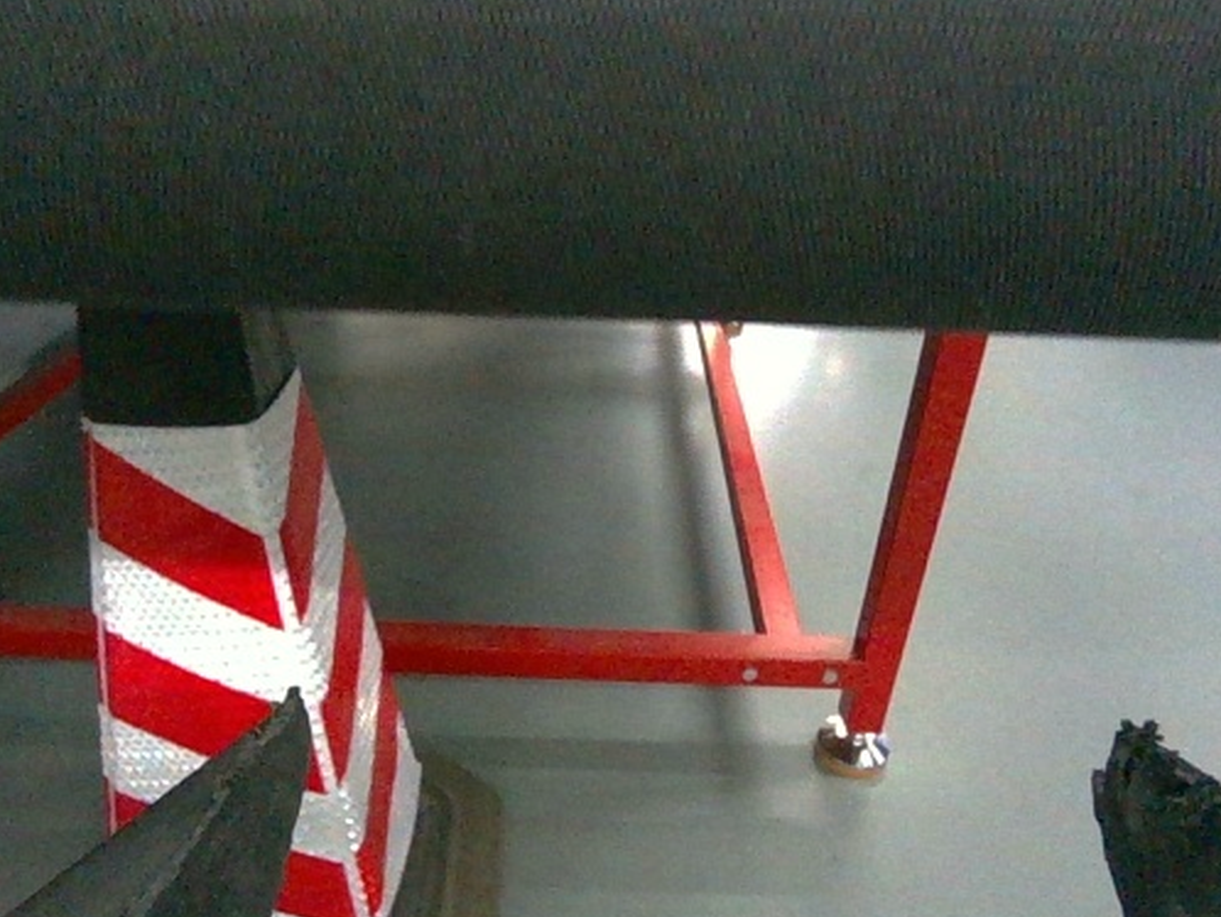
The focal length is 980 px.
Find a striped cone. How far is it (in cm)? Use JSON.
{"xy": [224, 562], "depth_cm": 59.1}
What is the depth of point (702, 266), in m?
0.155
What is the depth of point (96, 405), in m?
0.551
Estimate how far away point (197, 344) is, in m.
0.540
